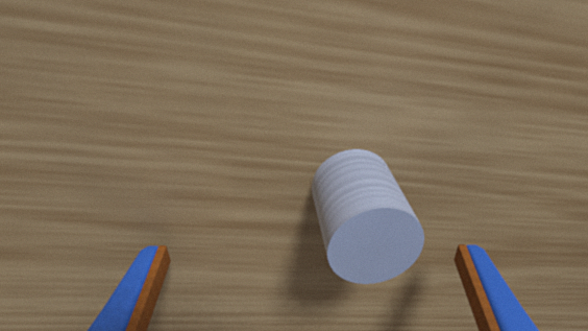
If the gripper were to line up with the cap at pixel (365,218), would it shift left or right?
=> Going by the photo, right.
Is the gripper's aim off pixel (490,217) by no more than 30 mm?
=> no
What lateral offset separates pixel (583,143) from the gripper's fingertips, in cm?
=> 7.9 cm right to line up with pixel (583,143).
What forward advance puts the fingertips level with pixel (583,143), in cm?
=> 2.3 cm.
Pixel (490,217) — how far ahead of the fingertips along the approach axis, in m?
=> Pixel (490,217) is 0.016 m ahead.
